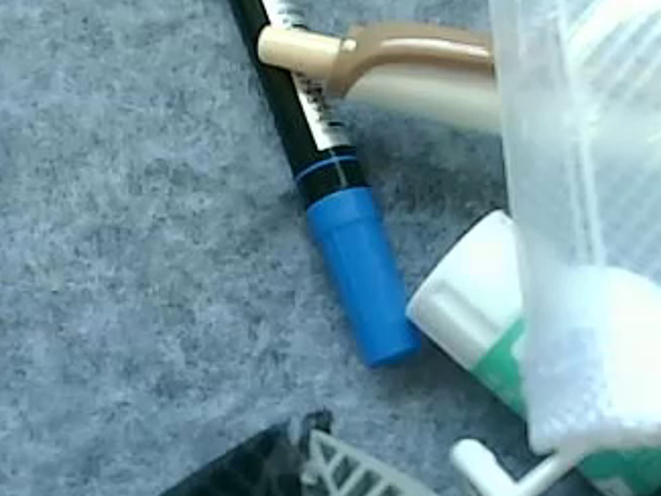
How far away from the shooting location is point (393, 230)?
0.140 metres

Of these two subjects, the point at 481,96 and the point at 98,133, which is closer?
the point at 481,96

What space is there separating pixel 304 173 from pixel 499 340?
40 mm

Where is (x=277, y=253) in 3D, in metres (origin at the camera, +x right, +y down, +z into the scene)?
(-0.008, 0.001, 0.141)

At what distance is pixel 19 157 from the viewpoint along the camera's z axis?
15.2 centimetres

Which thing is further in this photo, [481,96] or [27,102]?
[27,102]

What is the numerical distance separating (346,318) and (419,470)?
2.5 cm

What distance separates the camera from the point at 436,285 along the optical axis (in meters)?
0.123

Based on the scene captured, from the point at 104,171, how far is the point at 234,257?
26mm

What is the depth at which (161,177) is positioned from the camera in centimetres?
14.6

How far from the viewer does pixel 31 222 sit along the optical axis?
150 millimetres

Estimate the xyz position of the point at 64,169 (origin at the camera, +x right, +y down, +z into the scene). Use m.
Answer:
(-0.043, -0.013, 0.150)

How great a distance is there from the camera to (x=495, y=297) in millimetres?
122

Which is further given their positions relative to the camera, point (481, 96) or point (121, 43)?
point (121, 43)

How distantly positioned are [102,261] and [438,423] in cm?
5.8

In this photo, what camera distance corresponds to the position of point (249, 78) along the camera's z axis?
0.479 ft

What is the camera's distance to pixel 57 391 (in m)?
0.145

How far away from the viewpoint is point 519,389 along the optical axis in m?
0.122

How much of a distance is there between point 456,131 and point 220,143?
3.7 centimetres

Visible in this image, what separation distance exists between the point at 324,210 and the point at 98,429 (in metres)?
0.049

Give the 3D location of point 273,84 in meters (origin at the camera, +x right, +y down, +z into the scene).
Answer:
(-0.009, -0.025, 0.143)
